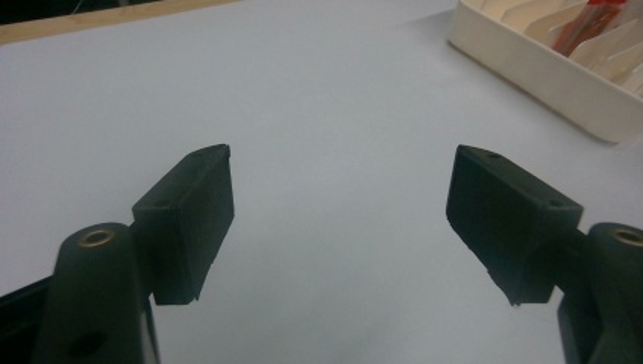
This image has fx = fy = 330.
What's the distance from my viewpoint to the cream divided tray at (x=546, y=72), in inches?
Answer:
12.3 inches
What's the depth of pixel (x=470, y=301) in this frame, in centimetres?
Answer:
19.8 centimetres
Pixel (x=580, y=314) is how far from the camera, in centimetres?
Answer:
6.2 centimetres
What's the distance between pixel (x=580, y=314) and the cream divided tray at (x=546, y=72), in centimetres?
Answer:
32.8 centimetres
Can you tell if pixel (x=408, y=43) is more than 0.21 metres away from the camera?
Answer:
yes
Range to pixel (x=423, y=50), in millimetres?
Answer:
381 millimetres
